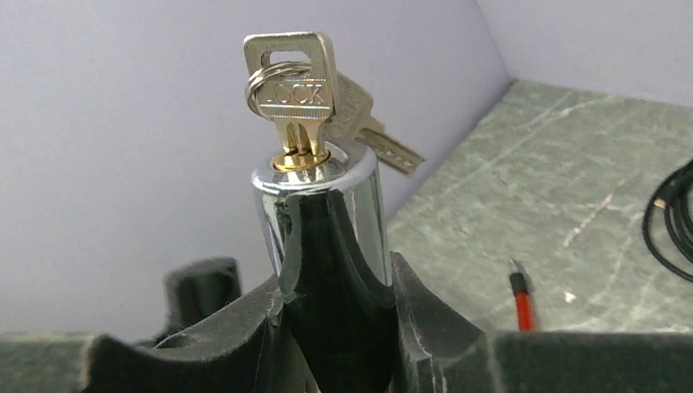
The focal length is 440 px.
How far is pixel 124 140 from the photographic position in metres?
0.565

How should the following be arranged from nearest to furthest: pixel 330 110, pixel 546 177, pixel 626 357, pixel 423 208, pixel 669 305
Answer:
pixel 626 357
pixel 330 110
pixel 669 305
pixel 546 177
pixel 423 208

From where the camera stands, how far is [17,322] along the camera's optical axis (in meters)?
0.584

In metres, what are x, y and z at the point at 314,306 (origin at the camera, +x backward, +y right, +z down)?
(-0.092, -0.007, 0.023)

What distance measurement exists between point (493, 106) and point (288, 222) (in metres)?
0.763

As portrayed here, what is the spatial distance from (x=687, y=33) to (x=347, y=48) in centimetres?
40.7

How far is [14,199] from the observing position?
1.773 feet

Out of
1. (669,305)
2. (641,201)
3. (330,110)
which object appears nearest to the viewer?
(330,110)

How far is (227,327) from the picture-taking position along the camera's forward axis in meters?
0.082

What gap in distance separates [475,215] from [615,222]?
182mm

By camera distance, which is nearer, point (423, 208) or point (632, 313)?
point (632, 313)

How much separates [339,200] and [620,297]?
1.459 ft

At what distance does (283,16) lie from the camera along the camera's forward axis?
589 millimetres

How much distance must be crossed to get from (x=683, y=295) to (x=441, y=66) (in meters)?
0.470

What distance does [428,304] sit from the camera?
0.306 feet

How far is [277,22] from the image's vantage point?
1.933 ft

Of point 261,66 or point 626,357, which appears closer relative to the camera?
point 626,357

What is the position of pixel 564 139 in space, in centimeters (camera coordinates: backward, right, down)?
(-59.3, 30.1, -7.9)

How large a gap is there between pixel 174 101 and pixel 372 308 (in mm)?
546

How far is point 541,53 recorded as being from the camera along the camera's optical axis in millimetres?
650

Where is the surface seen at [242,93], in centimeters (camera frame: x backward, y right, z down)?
(-60.0, -14.0, -13.8)

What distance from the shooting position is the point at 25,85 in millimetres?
509
